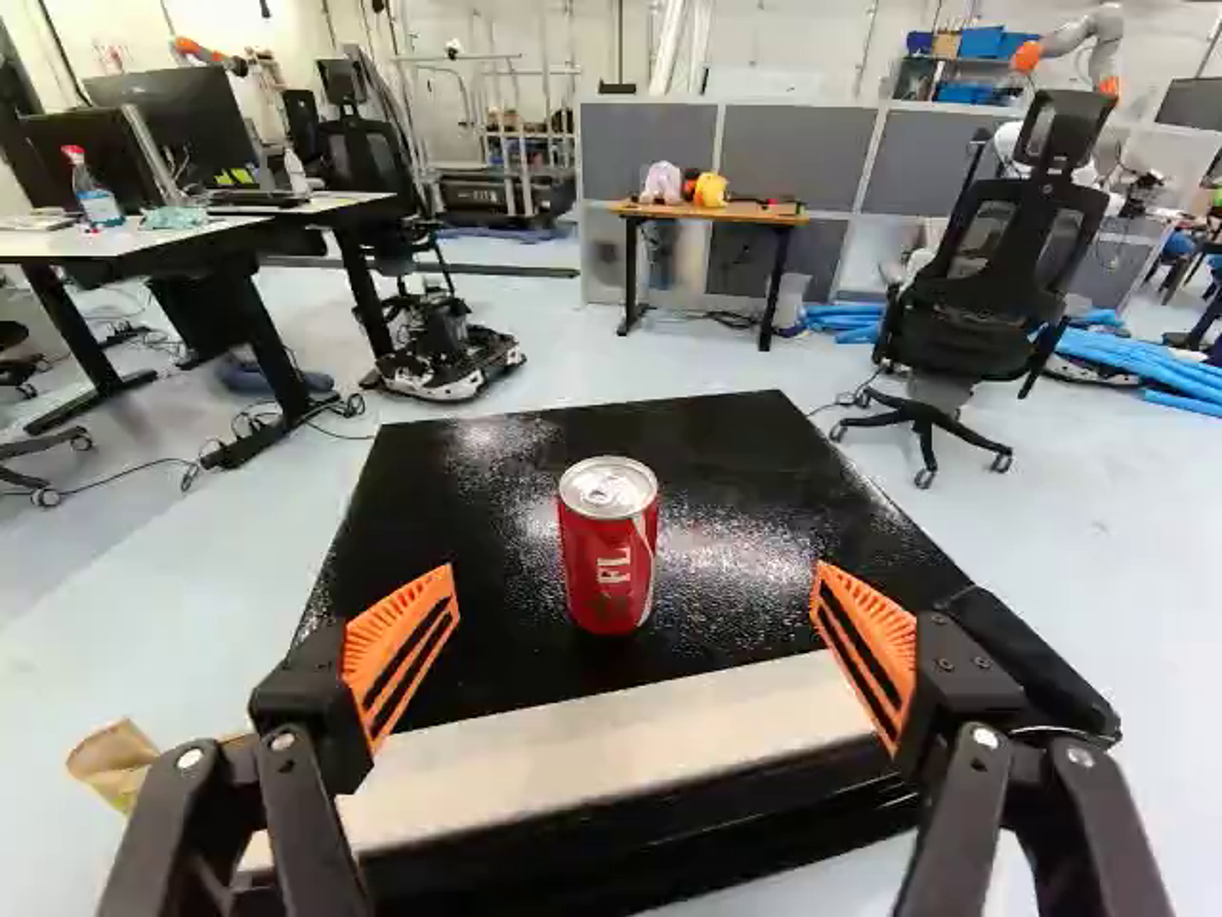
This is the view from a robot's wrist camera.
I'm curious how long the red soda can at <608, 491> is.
11.2 cm.
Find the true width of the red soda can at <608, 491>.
5.3 cm.
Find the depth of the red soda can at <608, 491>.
25.2 cm.
